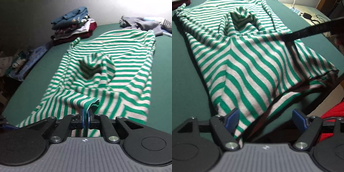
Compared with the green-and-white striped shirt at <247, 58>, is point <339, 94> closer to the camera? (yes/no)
no

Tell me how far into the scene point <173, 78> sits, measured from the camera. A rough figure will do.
0.20 meters

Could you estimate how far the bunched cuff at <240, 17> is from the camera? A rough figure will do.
0.30 meters

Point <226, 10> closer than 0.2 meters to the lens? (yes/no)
no

